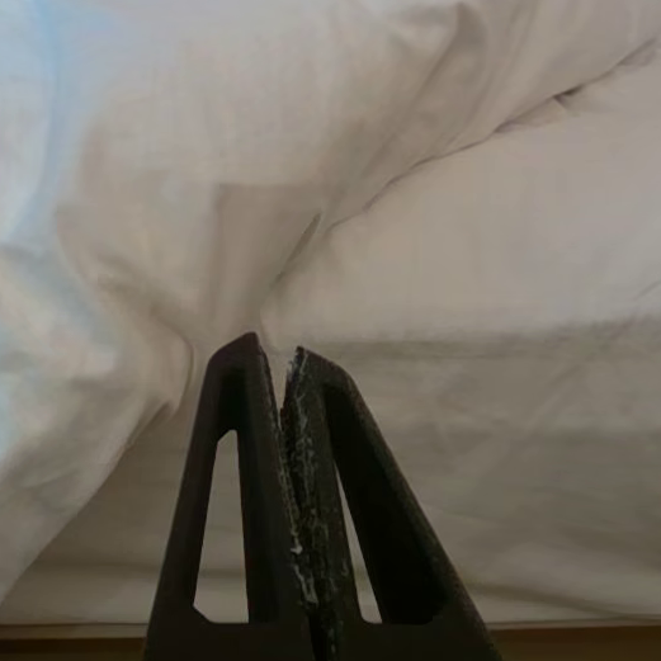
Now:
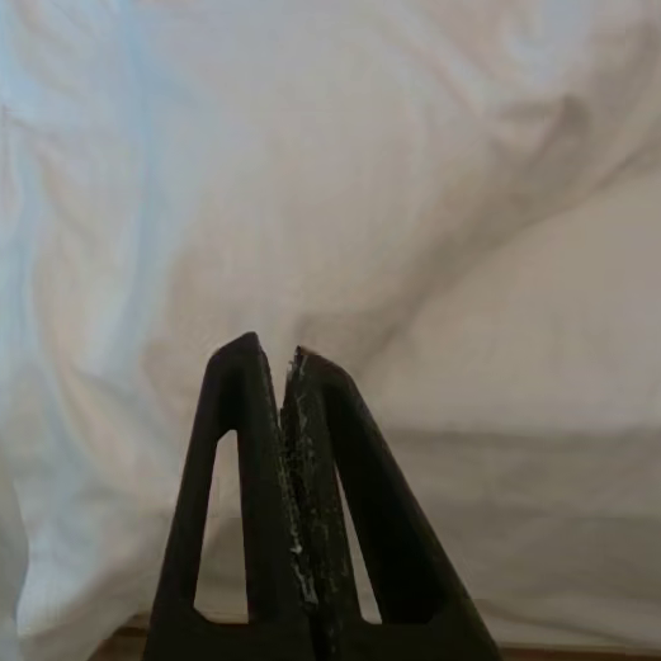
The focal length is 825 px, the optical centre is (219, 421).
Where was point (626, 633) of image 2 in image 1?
[585, 596]
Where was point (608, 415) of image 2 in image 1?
[537, 313]
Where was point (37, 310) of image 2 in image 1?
out of view
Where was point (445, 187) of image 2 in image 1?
[354, 75]
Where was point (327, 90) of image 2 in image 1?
[234, 1]
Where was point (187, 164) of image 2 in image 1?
[98, 62]
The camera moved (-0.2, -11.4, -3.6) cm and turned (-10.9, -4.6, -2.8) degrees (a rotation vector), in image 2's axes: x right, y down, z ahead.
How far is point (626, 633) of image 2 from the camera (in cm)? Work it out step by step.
In image 1: (585, 596)
Lens distortion: small
Without the rotation = (585, 596) rotated by (10.9, 4.6, 2.8) degrees = (652, 460)
Parallax in y = 460 - 633 = -173 px
Pixels from centre = 460 - 421 = 39 px
Depth = (focal length * move down - pixels from centre * move ahead) / parallax = (825 * (-11.4) - 39 * (-3.6)) / (-173) = (-9405 - (-140.4)) / (-173) = -9264.6 / (-173) = 53.6 cm
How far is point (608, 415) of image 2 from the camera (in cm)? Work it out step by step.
In image 1: (537, 313)
Lens distortion: small
Without the rotation = (537, 313) rotated by (10.9, 4.6, 2.8) degrees = (641, 159)
Parallax in y = 159 - 415 = -256 px
Pixels from centre = 159 - 421 = -262 px
Depth = (focal length * move down - pixels from centre * move ahead) / parallax = (825 * (-11.4) - (-262) * (-3.6)) / (-256) = (-9405 - 943.2) / (-256) = -10348.2 / (-256) = 40.4 cm
